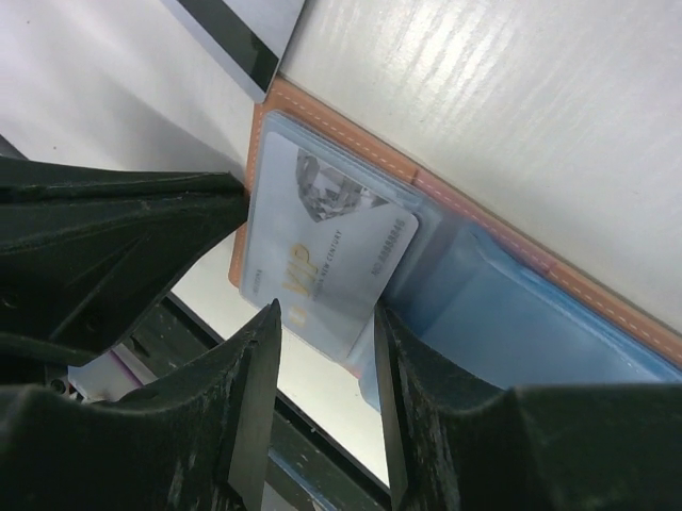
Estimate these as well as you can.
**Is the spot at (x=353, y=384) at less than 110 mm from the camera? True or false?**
false

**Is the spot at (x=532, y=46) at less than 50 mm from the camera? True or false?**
false

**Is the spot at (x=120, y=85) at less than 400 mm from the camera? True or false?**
true

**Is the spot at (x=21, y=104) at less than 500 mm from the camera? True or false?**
true

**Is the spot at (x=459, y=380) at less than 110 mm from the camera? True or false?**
true

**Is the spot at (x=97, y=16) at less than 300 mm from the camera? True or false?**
true

